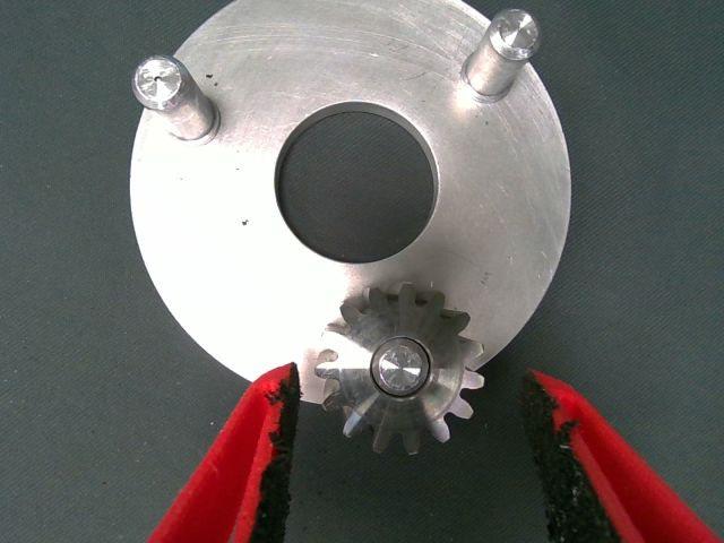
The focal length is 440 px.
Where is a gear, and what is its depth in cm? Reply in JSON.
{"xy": [396, 364], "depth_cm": 10.0}
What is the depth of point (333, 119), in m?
0.140
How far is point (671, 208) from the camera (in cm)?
14.7
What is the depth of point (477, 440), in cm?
13.9
